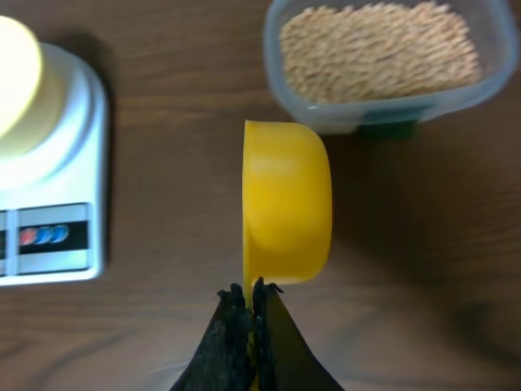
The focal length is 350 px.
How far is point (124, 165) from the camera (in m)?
0.319
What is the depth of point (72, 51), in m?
0.364
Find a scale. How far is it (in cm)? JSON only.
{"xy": [17, 223], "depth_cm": 29.4}
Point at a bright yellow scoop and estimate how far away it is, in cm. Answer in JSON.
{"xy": [288, 191], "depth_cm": 10.0}
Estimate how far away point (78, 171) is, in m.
0.297
